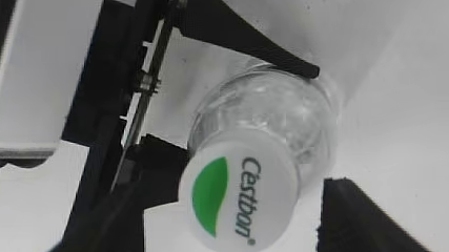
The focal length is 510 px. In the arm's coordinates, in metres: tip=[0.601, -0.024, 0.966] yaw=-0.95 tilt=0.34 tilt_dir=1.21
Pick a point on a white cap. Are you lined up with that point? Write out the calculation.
White cap: pixel (239, 187)
Spot straight below the gripper: (240, 203)
Error right in the picture ≈ -0.001 m
Error up in the picture ≈ 0.004 m
Picture right, in the arm's axes = (cos(yaw), sin(yaw)) = (cos(-0.95), sin(-0.95)) = (0.582, -0.813)
Picture up, in the arm's axes = (-sin(yaw), cos(yaw)) = (0.813, 0.582)
Move = error right × picture right + error up × picture up = -0.001 × (0.582, -0.813) + 0.004 × (0.813, 0.582) = (0.003, 0.003) m
Goal = tip + move = (0.601, -0.024) + (0.003, 0.003) = (0.604, -0.021) m
Length of the move = √(0.003² + 0.003²) = 0.004 m
Lined up (within 0.02 m)? 0.004 < 0.02, so yes
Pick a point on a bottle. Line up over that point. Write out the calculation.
Bottle: pixel (262, 141)
Spot straight below the gripper: (240, 203)
Error right in the picture ≈ 0.005 m
Error up in the picture ≈ 0.015 m
Picture right, in the arm's axes = (cos(yaw), sin(yaw)) = (cos(-0.95), sin(-0.95)) = (0.582, -0.813)
Picture up, in the arm's axes = (-sin(yaw), cos(yaw)) = (0.813, 0.582)
Move = error right × picture right + error up × picture up = 0.005 × (0.582, -0.813) + 0.015 × (0.813, 0.582) = (0.015, 0.005) m
Goal = tip + move = (0.601, -0.024) + (0.015, 0.005) = (0.616, -0.019) m
Length of the move = √(0.015² + 0.005²) = 0.016 m
Lined up before the move (within 0.02 m)? 0.016 < 0.02, so yes
